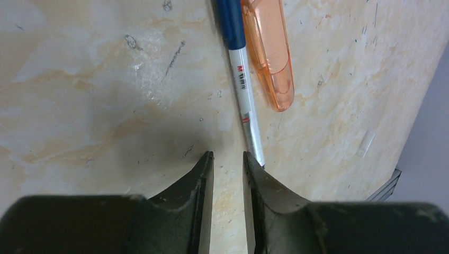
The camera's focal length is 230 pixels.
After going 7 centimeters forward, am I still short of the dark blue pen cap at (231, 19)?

no

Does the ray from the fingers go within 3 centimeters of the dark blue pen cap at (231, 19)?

no

